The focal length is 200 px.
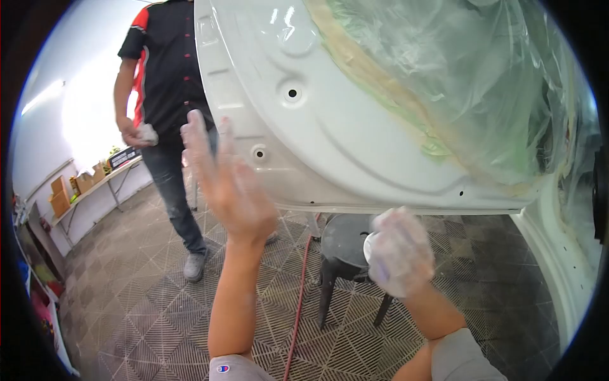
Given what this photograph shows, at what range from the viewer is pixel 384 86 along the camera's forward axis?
158 millimetres

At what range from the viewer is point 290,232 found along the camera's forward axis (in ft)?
4.112

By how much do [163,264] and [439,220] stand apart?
6.785 feet

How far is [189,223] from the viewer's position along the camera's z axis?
2.531 feet

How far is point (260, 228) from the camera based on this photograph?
0.663ft

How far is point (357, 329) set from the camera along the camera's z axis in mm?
687

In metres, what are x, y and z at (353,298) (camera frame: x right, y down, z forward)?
(0.197, 0.503, 0.832)

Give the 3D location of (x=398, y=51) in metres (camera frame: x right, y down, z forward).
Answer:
(0.076, -0.127, 0.126)

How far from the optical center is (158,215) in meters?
1.365

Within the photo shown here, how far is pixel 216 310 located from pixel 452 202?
0.401 m

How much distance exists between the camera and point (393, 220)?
173mm

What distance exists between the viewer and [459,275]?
2.838ft

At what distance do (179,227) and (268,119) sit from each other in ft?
2.946

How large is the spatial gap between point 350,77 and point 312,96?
0.041m

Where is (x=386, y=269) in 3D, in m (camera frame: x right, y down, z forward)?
(0.070, 0.071, 0.166)

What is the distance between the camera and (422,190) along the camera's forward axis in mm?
233

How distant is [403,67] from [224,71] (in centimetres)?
21.0

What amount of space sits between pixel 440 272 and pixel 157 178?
1.492 meters
